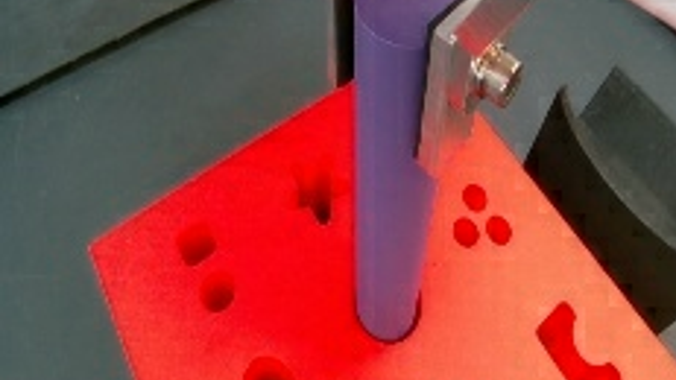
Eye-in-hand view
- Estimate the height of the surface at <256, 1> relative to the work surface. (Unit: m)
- Its height is 0.000 m.
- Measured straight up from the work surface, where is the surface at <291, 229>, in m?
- It's 0.048 m up.
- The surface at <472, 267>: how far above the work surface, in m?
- It's 0.049 m up.
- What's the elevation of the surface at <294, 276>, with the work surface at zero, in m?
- It's 0.049 m up.
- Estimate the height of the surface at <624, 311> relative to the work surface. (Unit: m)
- Its height is 0.049 m.
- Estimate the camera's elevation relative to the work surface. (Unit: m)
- It's 0.270 m up.
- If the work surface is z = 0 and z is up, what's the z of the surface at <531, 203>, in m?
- It's 0.049 m up.
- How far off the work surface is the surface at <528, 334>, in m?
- Its height is 0.049 m.
